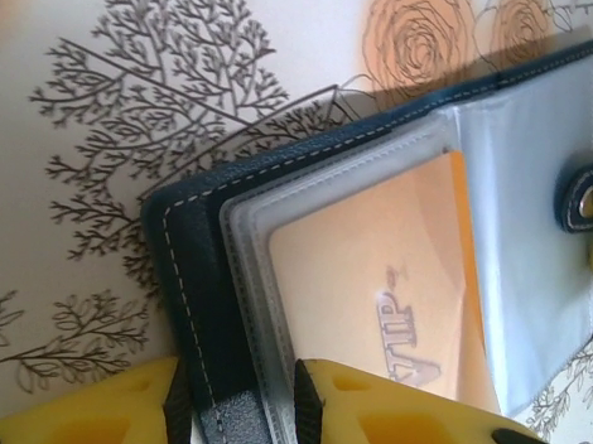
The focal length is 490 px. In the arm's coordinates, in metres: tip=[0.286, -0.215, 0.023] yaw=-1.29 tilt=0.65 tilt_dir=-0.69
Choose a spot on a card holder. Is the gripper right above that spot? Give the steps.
Card holder: at (525, 125)
Where the gripper would land: (240, 377)
Offset right in the picture: about 0.088 m
Offset up in the picture: about 0.049 m
Picture right, in the arm's axes = (cos(yaw), sin(yaw)) = (cos(-1.29), sin(-1.29)) = (0.277, -0.961)
Picture up, in the arm's axes = (-sin(yaw), cos(yaw)) = (0.961, 0.277)
Move = offset right * picture right + offset up * picture up = 0.088 * (0.277, -0.961) + 0.049 * (0.961, 0.277) = (0.071, -0.071) m
New position = tip + move = (0.286, -0.215) + (0.071, -0.071) = (0.357, -0.286) m
Length of the move = sqrt(0.071^2 + (-0.071)^2) = 0.100 m
Lined up (within 0.02 m)? 0.100 >= 0.02, so no
